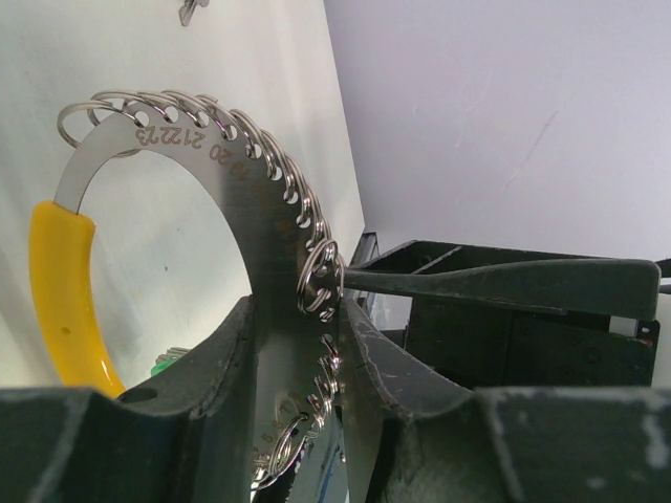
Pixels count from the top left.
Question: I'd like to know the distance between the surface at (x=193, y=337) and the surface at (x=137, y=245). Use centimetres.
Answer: Just about 6.2cm.

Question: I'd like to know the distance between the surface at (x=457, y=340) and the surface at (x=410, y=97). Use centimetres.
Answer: Just about 58.9cm.

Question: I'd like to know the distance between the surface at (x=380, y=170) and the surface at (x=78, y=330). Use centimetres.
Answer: Just about 67.2cm.

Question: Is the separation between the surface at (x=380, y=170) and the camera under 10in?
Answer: No.

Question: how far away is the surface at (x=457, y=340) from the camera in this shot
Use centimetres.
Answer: Maybe 21.0cm.

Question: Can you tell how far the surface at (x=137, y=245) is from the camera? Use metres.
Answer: Around 0.201m.

